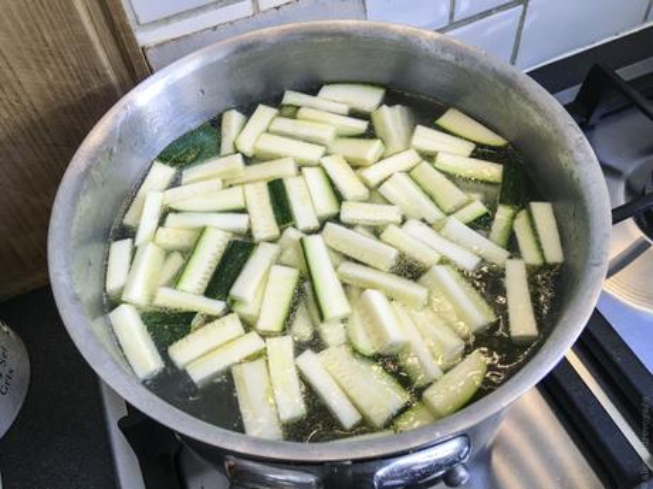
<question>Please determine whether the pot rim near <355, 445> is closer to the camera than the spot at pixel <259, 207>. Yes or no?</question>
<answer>Yes</answer>
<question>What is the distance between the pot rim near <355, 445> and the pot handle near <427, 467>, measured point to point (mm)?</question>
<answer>Roughly 61 mm.</answer>
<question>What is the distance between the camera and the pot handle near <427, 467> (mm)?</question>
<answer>That's 489 mm.</answer>
